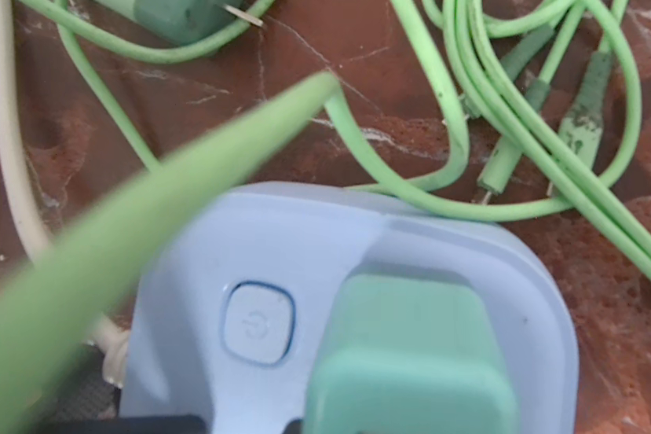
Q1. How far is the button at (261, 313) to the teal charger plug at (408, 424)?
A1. About 2.3 inches

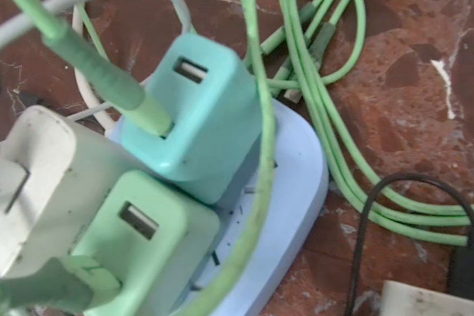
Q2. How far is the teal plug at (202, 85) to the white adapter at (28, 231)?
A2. About 2.4 inches

